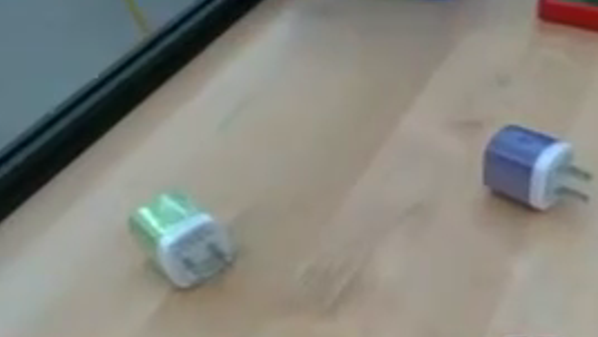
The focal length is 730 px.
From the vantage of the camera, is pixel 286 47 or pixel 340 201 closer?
pixel 340 201

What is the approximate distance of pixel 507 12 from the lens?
497 mm

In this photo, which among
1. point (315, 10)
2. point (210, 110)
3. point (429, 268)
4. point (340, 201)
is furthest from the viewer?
point (315, 10)

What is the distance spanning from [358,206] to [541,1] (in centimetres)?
21.6

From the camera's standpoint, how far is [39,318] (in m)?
0.344

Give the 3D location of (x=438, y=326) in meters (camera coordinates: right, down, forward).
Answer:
(0.058, 0.066, 0.294)

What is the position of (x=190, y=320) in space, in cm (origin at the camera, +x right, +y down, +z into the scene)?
(-4.5, 6.6, 32.6)

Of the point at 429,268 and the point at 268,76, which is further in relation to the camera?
the point at 268,76

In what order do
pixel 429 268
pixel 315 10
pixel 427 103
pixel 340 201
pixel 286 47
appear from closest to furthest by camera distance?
pixel 429 268, pixel 340 201, pixel 427 103, pixel 286 47, pixel 315 10

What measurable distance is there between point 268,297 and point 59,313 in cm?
9.3

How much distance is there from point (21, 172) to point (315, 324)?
0.631 ft

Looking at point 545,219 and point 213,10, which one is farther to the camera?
point 213,10

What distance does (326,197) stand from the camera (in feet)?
1.227

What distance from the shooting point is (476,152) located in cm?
38.1

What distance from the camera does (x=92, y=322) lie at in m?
0.336

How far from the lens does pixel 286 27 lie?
0.525 metres

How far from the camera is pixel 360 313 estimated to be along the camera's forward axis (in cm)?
30.9

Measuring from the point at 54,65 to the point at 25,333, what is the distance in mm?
2080

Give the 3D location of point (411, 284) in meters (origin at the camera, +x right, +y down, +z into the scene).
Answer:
(0.050, 0.051, 0.317)

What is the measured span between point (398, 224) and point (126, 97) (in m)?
0.202

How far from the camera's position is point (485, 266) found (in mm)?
316

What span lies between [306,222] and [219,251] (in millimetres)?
47

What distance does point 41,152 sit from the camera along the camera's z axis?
1.392 feet
